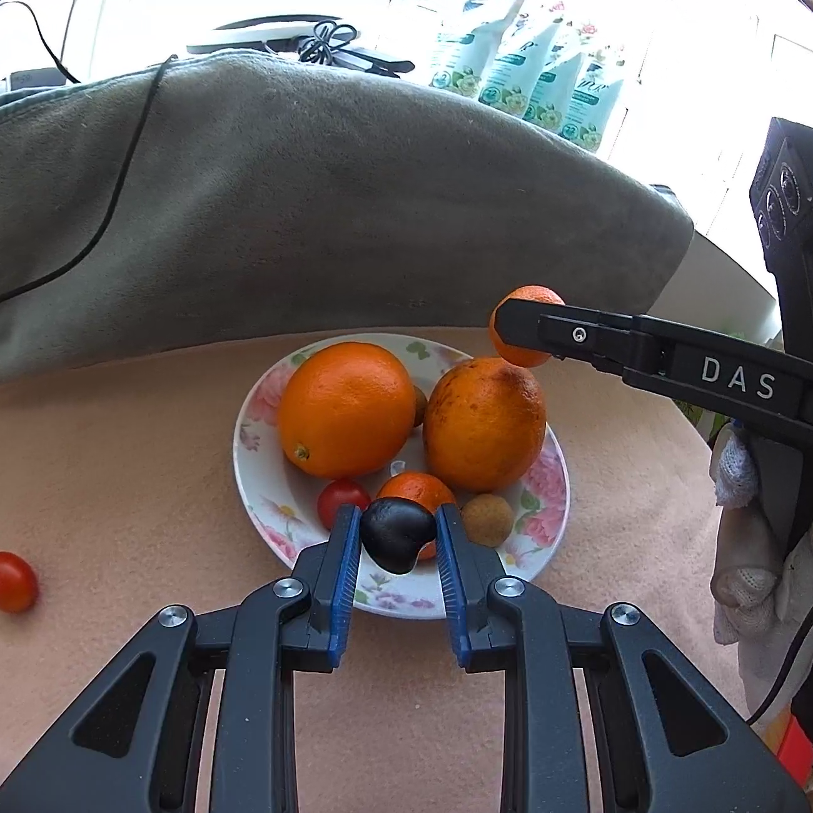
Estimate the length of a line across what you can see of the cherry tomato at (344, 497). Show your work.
Actual size ≈ 2.4 cm
Endpoints: (317, 513), (362, 487)
Size in the image = sqrt((362 - 317)^2 + (513 - 487)^2) = 52 px
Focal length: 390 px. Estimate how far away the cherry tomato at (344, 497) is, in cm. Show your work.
Depth = focal length * actual size / size in the image = 390 * 2.4 / 52 = 18.0 cm
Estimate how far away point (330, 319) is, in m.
0.254
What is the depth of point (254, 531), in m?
0.170
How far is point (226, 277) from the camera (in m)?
0.187
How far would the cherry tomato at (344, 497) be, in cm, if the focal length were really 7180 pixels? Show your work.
Depth = focal length * actual size / size in the image = 7180 * 2.4 / 52 = 331.4 cm
